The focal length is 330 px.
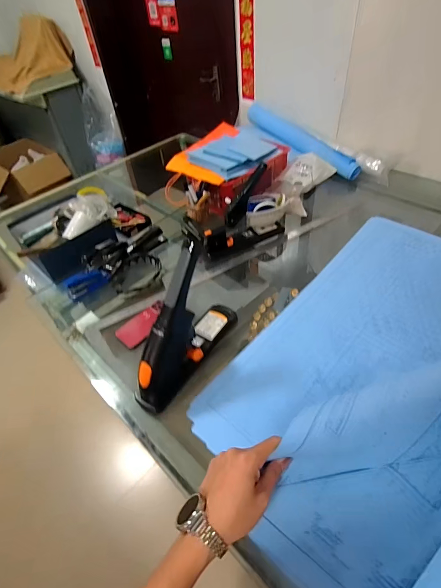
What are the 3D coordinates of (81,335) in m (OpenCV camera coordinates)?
(-0.392, 0.116, 0.928)

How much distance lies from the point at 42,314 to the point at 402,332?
1053 millimetres

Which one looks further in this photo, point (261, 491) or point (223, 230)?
point (223, 230)

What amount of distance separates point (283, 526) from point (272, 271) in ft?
6.082

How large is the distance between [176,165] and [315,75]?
0.792 metres

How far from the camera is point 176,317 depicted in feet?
2.254

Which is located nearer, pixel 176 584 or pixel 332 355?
pixel 176 584

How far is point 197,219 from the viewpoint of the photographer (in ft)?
3.918

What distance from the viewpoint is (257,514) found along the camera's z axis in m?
0.354

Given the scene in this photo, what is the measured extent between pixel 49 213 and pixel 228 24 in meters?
1.242

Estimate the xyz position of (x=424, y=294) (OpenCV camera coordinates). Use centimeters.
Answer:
(54.9, 0.1, 88.8)

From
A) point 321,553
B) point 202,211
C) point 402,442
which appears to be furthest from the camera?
point 202,211

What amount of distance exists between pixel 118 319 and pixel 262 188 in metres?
0.755

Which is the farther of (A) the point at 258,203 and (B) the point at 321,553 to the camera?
(A) the point at 258,203

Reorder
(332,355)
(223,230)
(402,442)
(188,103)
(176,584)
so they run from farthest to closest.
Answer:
(188,103) → (223,230) → (332,355) → (402,442) → (176,584)

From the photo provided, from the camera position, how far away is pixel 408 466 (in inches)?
18.28

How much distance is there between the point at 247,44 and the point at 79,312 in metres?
1.485

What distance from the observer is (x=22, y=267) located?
1.297 meters

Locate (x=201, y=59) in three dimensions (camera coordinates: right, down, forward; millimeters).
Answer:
(-135, -1636, 2305)

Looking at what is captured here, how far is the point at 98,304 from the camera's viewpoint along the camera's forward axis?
104.0cm

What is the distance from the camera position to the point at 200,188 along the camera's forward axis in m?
1.183

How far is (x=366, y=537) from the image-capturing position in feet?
1.404

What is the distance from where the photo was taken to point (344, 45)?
1308 mm
